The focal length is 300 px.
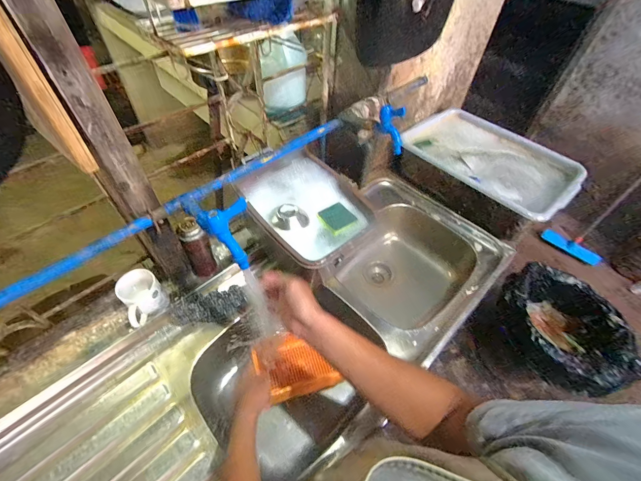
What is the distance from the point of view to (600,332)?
111.6 centimetres

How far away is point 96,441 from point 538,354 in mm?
1312

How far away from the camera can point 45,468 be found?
53.3 centimetres

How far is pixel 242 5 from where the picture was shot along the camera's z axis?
52.9cm

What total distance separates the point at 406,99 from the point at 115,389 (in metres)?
1.044

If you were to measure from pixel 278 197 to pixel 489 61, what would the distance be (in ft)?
6.291

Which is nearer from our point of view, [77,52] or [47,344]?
[77,52]

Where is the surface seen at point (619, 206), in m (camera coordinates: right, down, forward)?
(1.593, -0.182, 1.613)

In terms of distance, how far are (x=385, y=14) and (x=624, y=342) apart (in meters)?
1.323

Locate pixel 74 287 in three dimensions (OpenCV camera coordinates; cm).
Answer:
(-87.4, 16.4, 106.7)

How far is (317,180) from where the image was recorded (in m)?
0.769

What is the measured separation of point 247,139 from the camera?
0.784m

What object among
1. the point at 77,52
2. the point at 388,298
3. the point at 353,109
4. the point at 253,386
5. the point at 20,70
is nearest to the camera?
the point at 20,70

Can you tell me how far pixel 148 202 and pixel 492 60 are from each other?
2.183 m

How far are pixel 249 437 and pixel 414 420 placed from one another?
263mm

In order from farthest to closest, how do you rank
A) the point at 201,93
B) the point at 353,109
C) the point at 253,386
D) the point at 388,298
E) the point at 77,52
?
the point at 388,298, the point at 353,109, the point at 201,93, the point at 253,386, the point at 77,52

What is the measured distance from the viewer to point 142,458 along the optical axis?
0.553 m

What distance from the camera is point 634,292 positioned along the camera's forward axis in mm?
1640

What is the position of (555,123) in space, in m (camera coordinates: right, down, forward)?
(1.371, -0.683, 1.759)

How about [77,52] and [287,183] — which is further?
[287,183]

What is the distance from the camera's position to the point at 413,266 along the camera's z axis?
103.6cm

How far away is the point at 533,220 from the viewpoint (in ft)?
2.631

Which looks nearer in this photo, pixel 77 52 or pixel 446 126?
pixel 77 52
